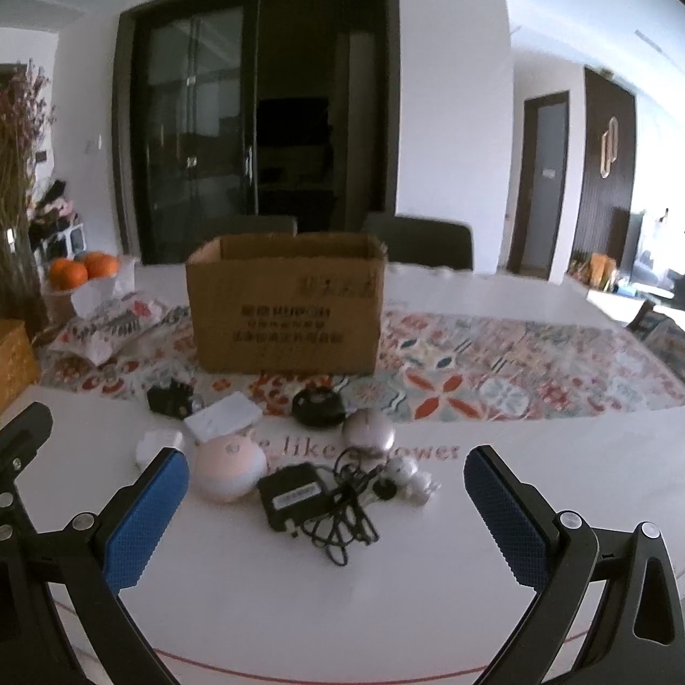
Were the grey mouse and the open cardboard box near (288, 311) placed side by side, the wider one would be the open cardboard box.
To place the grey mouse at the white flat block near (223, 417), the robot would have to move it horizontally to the left in the image.
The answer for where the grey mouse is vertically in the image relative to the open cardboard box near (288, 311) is down.
